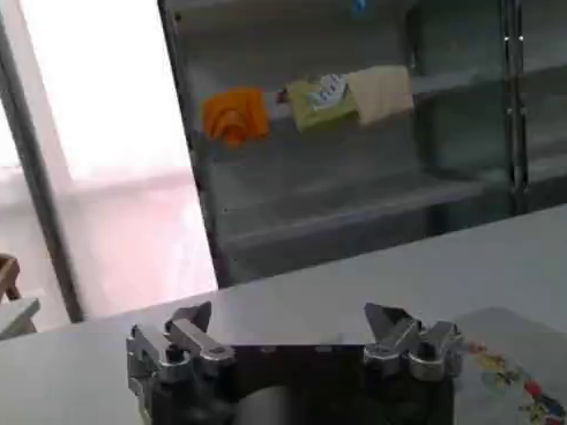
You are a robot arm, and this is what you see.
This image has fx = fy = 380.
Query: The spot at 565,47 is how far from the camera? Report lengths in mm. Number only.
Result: 1718
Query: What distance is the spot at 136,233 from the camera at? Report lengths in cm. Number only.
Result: 168
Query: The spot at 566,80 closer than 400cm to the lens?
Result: Yes
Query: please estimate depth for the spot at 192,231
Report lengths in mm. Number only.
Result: 1712
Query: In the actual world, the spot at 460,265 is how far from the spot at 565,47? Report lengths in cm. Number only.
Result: 171
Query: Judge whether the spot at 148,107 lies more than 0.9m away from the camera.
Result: Yes
